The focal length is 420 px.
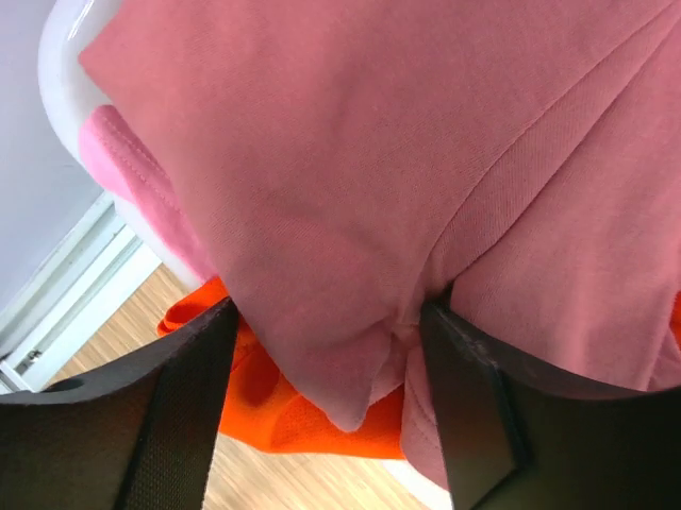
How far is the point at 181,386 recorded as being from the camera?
3.64 inches

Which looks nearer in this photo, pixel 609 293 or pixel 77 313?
pixel 609 293

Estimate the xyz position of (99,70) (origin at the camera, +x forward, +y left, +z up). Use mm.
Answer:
(129, 76, 58)

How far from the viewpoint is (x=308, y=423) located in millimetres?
144

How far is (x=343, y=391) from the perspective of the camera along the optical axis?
13.2cm

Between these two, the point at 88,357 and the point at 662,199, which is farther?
the point at 88,357

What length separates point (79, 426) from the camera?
0.182ft

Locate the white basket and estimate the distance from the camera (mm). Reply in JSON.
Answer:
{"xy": [62, 64], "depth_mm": 156}

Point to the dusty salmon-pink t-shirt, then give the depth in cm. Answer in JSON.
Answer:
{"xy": [426, 138], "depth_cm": 12.0}

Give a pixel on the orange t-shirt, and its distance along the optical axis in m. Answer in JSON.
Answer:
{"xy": [287, 409], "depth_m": 0.141}

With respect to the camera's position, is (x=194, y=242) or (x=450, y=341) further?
(x=194, y=242)

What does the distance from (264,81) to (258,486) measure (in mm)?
293

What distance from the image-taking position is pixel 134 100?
0.421 ft

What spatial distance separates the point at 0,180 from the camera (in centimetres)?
23.4

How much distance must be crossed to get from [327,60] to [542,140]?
2.57 inches

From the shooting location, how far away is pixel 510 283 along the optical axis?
0.415ft

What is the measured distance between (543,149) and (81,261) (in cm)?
30.8

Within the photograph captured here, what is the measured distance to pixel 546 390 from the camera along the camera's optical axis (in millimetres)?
68

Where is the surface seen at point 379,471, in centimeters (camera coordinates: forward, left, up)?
(28.9, -2.6, -14.9)

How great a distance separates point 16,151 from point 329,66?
0.667 ft

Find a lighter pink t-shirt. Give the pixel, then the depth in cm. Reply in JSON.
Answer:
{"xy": [128, 159], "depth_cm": 15.1}
